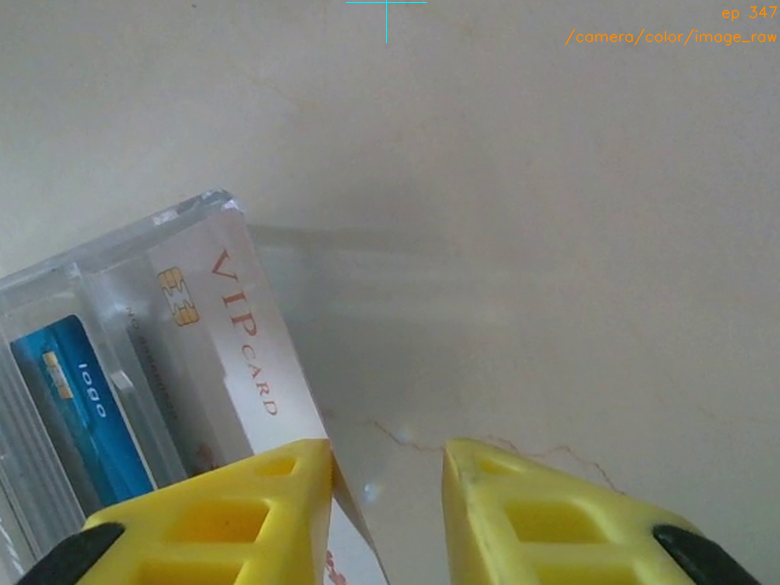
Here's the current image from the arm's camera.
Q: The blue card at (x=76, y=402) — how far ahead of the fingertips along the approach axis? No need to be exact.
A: 0.02 metres.
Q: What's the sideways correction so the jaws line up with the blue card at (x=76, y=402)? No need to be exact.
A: 0.06 metres to the left.
